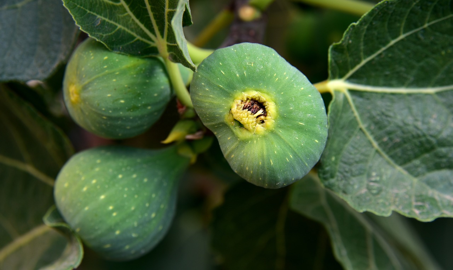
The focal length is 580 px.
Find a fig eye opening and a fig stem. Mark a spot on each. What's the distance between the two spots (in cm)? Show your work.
Fig eye opening: pixel (253, 111), depth ≈ 16.6 cm
Fig stem: pixel (178, 83), depth ≈ 19.4 cm
Offset in the image plane ≈ 2.6 cm
Depth offset = 19.4 − 16.6 = 2.8 cm
Distance = √(offset in the image plane² + depth offset²) = √(2.6² + 2.8²) = 3.8 cm
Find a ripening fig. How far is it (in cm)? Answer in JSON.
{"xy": [261, 113], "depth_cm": 16.6}
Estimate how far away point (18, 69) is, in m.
0.221
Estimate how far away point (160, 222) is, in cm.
21.2
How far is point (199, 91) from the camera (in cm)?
17.1
